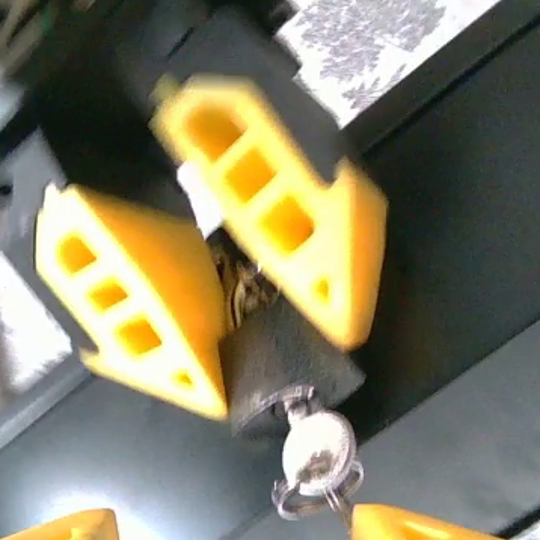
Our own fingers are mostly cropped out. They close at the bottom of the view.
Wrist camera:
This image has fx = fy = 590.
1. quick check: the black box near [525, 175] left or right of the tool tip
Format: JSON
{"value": "right"}
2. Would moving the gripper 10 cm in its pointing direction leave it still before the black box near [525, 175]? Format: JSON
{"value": false}
